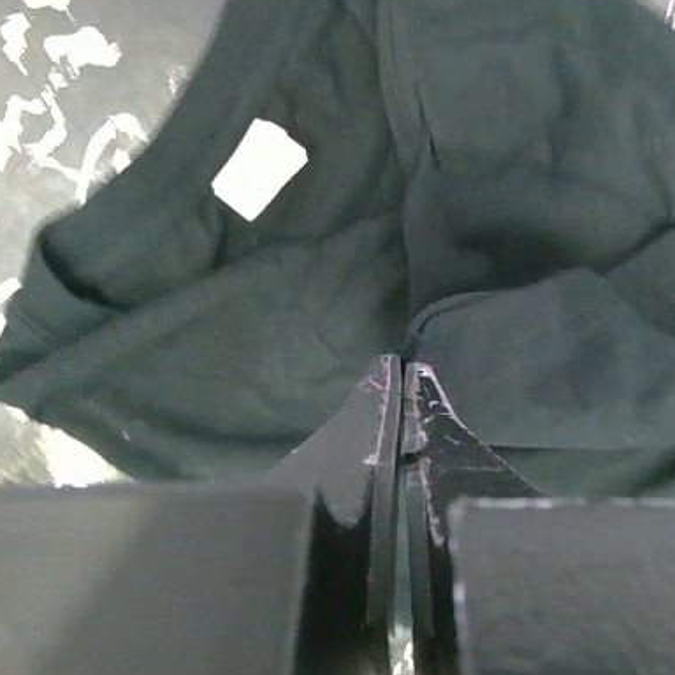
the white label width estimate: 2.2 centimetres
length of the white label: 3.5 centimetres
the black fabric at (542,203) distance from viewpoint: 26.3 centimetres
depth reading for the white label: 25.7 centimetres
